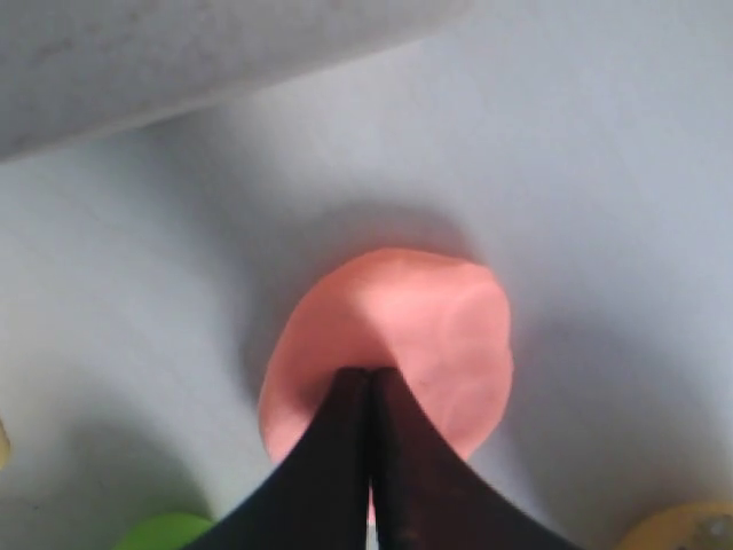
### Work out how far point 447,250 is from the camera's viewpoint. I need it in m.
0.119 meters

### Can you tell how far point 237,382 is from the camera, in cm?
13.2 centimeters

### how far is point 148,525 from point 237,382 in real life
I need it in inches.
1.6 inches

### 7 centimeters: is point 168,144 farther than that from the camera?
Yes

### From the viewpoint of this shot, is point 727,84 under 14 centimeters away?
Yes

